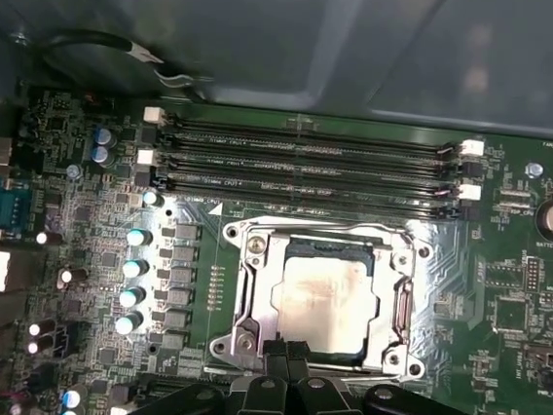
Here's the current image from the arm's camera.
The camera is separated from the spot at pixel [312, 24] by 12.4 cm.
The camera is separated from the spot at pixel [333, 205] by 19.2 cm.
The camera is separated from the spot at pixel [38, 117] by 19.2 cm.
The camera is separated from the spot at pixel [403, 337] by 18.4 cm.
The camera is separated from the spot at pixel [543, 182] by 19.8 cm.
The camera is separated from the spot at pixel [473, 312] by 19.2 cm.
